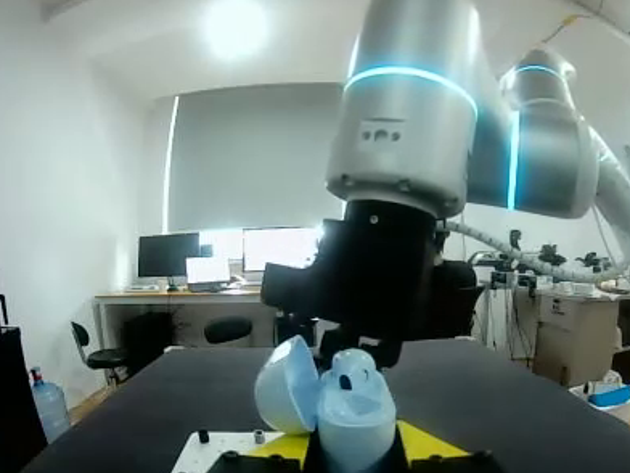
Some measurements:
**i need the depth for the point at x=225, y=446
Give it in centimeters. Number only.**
28.2

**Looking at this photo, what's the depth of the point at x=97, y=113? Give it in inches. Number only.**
81.9

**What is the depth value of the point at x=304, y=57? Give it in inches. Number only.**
95.2

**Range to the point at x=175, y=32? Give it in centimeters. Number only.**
192.3

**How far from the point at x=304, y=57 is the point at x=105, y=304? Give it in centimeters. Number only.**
236.5

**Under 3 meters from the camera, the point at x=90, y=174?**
Yep.

